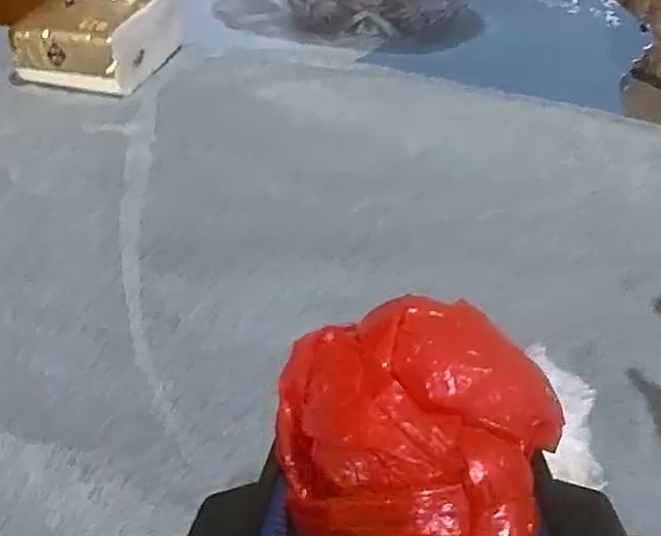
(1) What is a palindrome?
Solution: A palindrome is a word or phrase that reads the same forwards and backwards.
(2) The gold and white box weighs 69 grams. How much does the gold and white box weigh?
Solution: The gold and white box weighs 69 grams.
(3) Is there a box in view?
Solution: Yes, there is a box in view.
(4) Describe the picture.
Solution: A crumpled, shiny red plastic bundle sits between black gripper parts over a grey surface, with a gold and white box, a blue area and a dark purplish object at the top.
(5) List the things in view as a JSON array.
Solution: ["crumpled red plastic", "gold and white box", "grey surface", "blue area", "dark purplish object", "black gripper parts"]
(6) Is it more than 11 cm from the camera to the crumpled red plastic bag seen at [420, 521]?
Solution: No.
